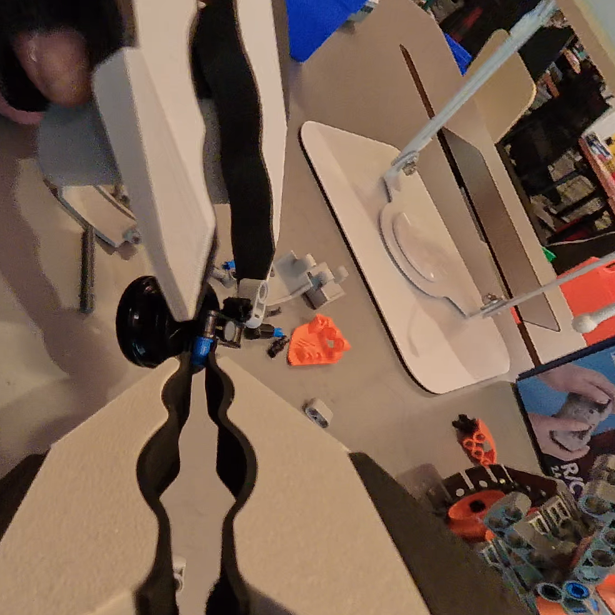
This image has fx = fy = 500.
Question: So how far is the blue pin at (200, 345) from the surface at (44, 327)? Roughly is fine.
Answer: Around 3 inches.

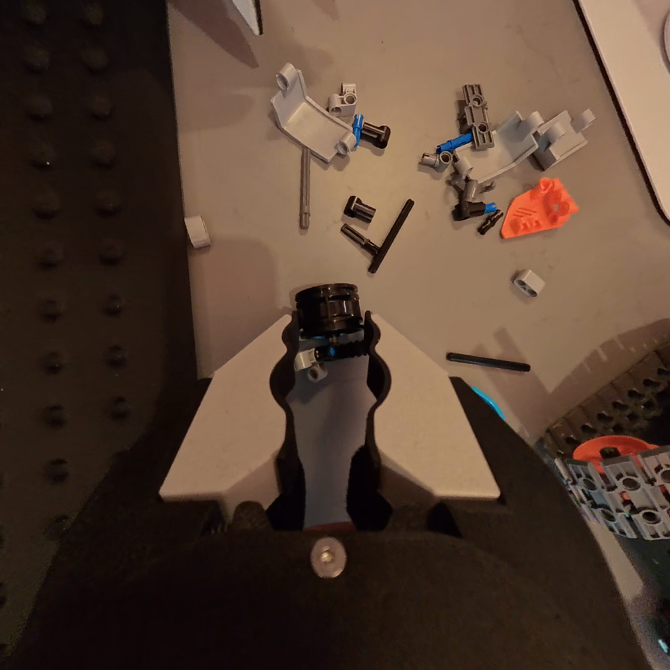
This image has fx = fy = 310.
Question: So how far is the tracked vehicle at (636, 490) from the black wheel hub at (328, 309)? Roughly is fine.
Answer: Around 6 inches.

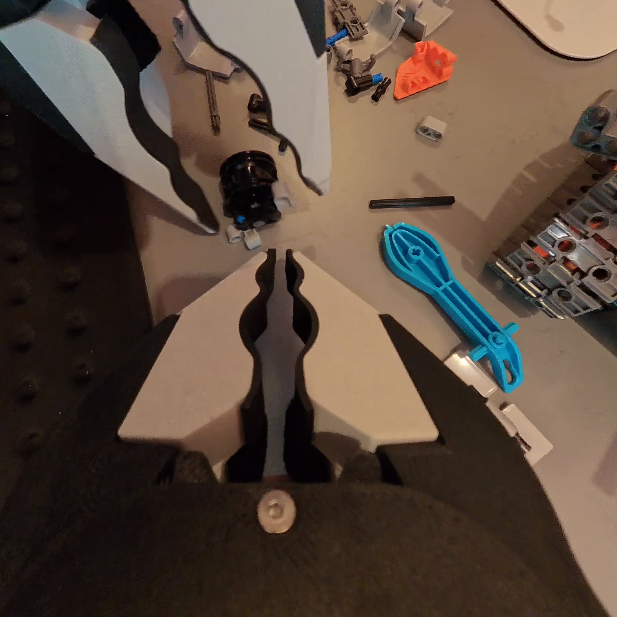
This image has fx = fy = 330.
Question: So how far is the grey table at (419, 163) from the small grey connector at (253, 241)? Roughly is fine.
Answer: Around 4 inches.

